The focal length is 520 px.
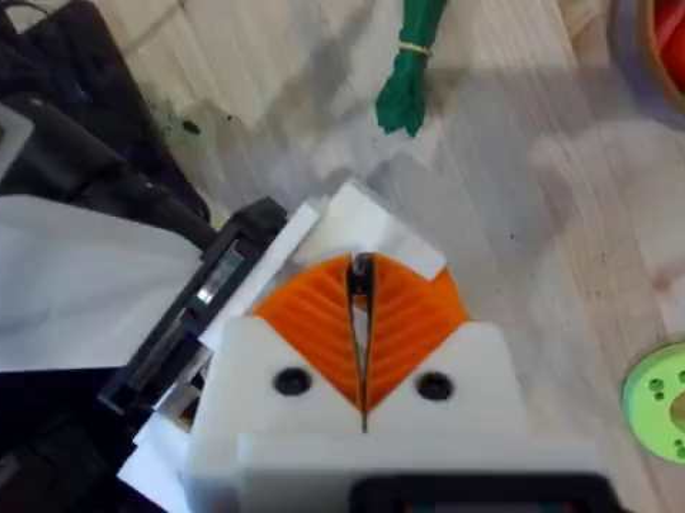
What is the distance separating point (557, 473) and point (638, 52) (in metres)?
0.239

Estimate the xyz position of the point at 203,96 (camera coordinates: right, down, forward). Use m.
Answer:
(-0.102, -0.118, 0.382)

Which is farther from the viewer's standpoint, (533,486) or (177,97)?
(177,97)

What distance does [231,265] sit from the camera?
20.0 cm

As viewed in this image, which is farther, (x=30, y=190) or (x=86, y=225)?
(x=30, y=190)

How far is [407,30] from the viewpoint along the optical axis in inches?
12.69

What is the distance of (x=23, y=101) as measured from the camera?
0.705 ft

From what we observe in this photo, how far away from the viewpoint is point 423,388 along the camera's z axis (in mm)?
126

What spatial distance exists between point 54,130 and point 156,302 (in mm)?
84

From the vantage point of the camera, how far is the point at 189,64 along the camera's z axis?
378 mm

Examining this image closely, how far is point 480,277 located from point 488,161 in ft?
0.274

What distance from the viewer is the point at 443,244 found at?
0.378 m

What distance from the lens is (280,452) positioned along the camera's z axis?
10.0 cm

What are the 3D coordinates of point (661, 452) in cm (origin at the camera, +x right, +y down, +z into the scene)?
(22.6, 13.9, 36.9)

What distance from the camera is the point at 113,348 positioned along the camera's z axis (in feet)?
0.644

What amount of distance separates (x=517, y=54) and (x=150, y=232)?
0.857 feet

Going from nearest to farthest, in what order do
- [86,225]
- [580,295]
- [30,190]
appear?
[86,225], [30,190], [580,295]

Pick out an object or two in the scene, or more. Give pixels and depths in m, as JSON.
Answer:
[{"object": "vegetable", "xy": [411, 64], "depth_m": 0.325}]
